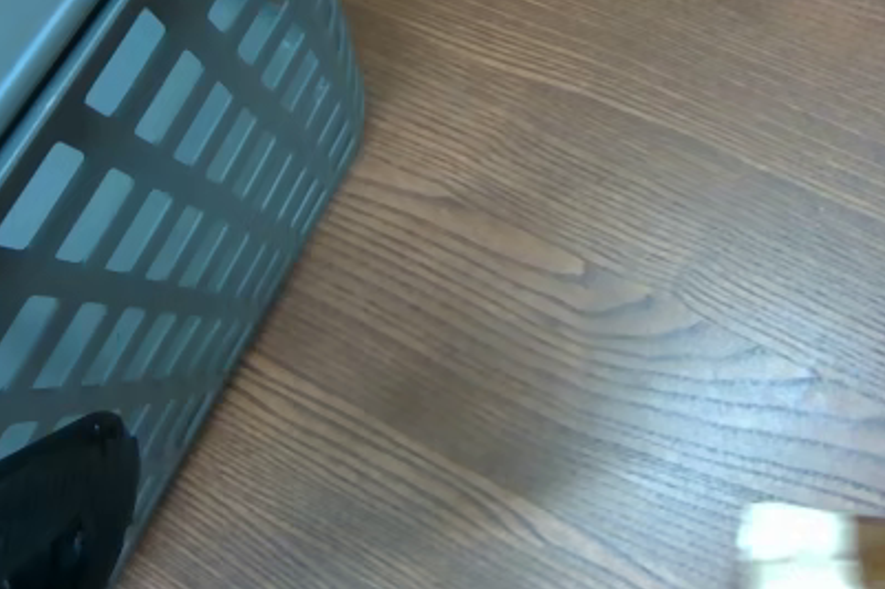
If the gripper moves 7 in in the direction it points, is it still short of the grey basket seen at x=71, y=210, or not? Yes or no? no
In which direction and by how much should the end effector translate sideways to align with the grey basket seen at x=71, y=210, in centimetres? left by 10.1 cm
